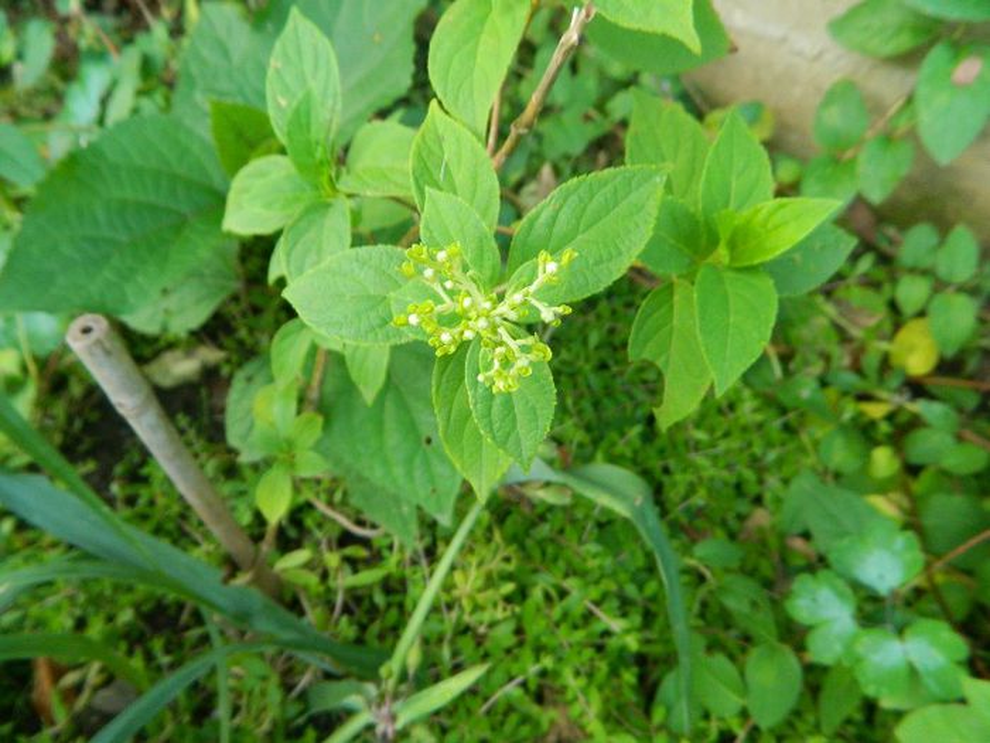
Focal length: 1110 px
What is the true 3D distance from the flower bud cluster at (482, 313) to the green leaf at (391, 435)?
around 19.2 centimeters
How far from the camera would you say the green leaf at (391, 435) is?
around 56.3 centimeters
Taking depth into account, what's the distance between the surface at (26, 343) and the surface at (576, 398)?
around 31.6 centimeters
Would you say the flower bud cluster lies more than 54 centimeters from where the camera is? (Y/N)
N
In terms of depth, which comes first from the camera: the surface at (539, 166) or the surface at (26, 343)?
the surface at (26, 343)
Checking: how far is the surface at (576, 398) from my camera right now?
around 66.5 centimeters
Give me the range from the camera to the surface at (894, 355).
around 68.3 centimeters
